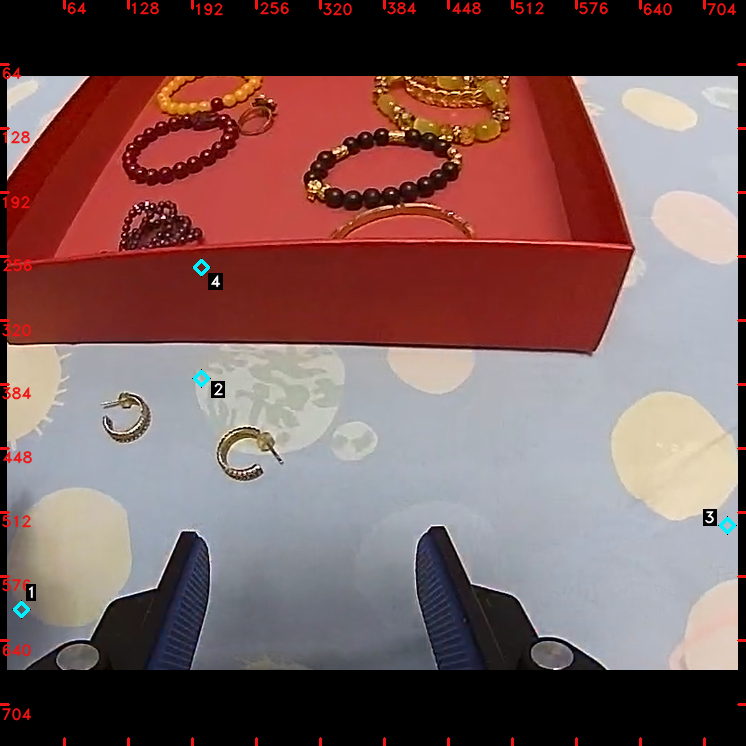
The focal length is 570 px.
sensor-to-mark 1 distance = 15 cm
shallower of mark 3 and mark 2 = Mark 3
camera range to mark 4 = 17 cm
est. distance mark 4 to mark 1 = 13 cm
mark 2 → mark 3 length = 18 cm
